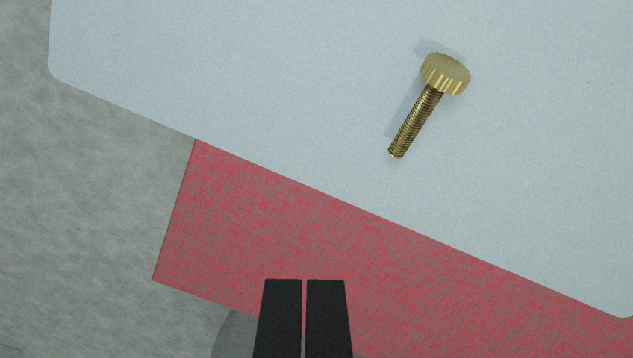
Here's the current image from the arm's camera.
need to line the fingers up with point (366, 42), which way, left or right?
The lateral correction needed for point (366, 42) is to the right.

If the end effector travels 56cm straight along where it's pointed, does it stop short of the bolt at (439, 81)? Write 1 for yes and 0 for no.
0

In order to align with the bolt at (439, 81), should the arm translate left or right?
Relative to the end effector, the bolt at (439, 81) falls on the right.

